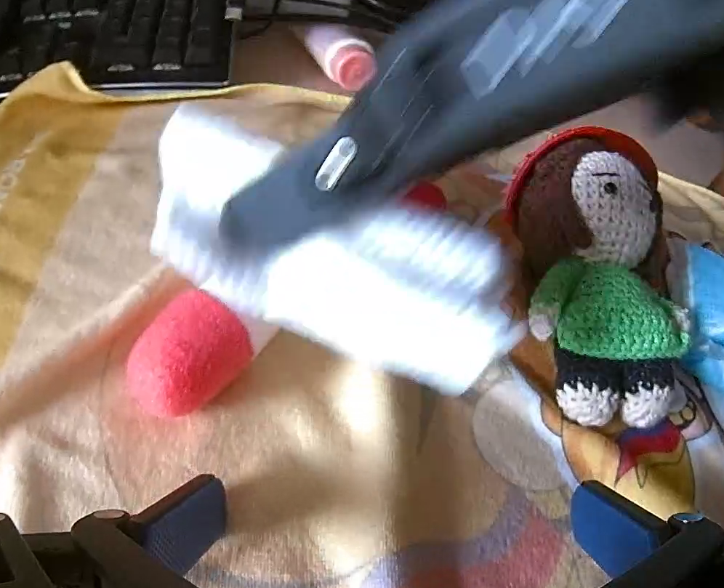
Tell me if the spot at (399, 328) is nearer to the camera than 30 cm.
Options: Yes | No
Yes
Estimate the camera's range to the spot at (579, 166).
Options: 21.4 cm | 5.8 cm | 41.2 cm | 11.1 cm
21.4 cm
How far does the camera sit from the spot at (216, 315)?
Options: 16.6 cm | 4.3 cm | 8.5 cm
16.6 cm
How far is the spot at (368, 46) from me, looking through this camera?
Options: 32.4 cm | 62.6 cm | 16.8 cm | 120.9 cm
32.4 cm
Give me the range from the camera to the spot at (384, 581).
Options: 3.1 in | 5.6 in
5.6 in
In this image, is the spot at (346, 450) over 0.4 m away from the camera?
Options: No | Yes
No
